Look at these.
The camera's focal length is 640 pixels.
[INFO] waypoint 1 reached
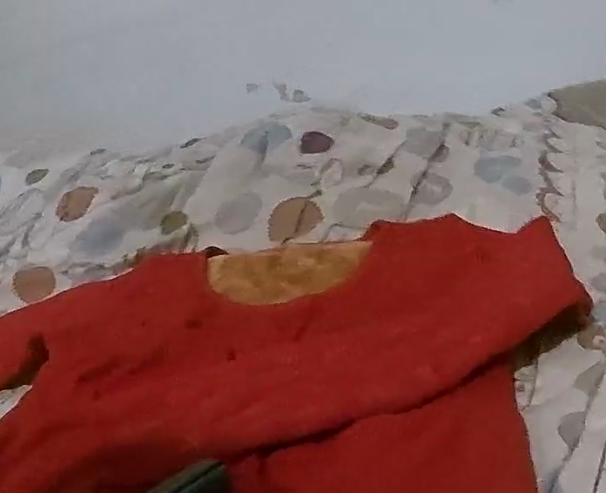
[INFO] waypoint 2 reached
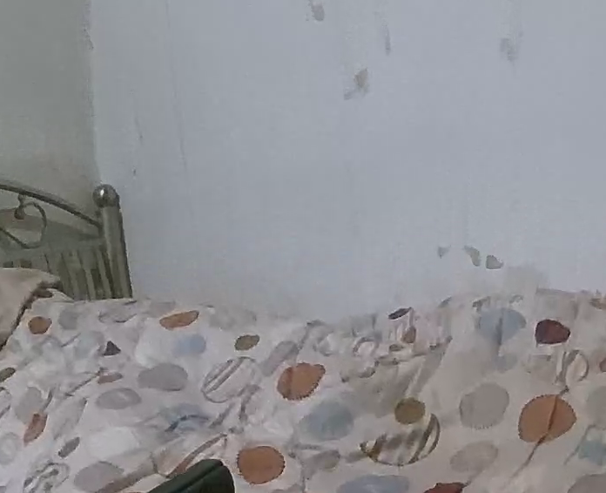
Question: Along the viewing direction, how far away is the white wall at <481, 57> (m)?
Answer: 1.541

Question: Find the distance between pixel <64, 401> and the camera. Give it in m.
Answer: 0.852

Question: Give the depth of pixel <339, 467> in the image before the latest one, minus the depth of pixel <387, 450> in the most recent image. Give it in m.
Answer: -0.339

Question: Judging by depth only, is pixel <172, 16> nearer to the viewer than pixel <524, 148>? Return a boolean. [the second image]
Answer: false

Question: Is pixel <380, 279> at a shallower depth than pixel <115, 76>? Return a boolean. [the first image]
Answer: true

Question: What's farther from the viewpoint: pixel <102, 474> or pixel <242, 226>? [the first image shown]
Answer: pixel <242, 226>

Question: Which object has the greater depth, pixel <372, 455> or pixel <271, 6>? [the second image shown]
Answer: pixel <271, 6>

